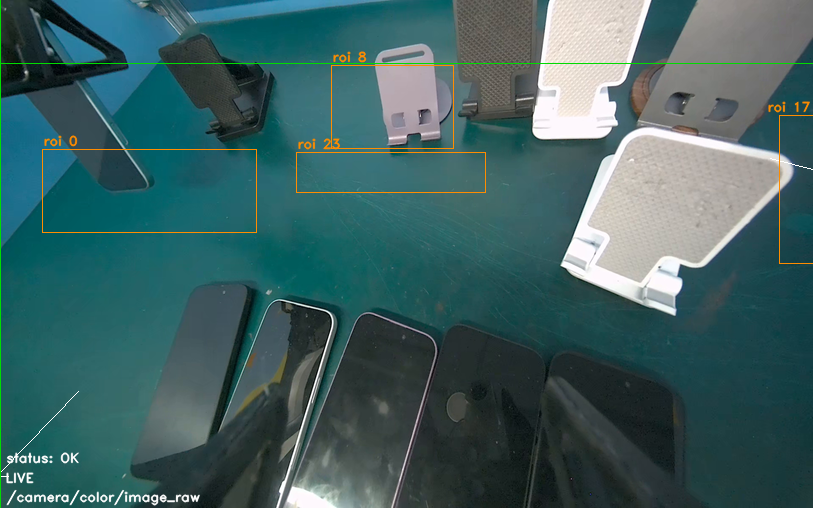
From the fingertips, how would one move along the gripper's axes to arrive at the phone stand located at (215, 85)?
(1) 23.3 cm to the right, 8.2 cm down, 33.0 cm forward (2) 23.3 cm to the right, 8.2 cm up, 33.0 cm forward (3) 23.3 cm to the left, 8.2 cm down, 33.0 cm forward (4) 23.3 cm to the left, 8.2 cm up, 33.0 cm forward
4
